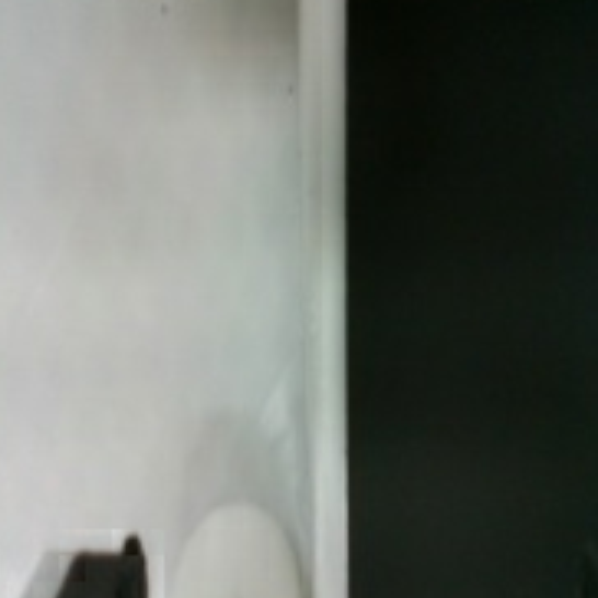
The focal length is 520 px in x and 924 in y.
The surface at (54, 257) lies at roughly 12.3 cm from the camera.
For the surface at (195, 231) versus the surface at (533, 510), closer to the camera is the surface at (195, 231).
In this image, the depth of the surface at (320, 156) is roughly 12.3 cm.
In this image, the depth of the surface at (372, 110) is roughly 12.3 cm.
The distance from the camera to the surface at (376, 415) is 13.8 cm.
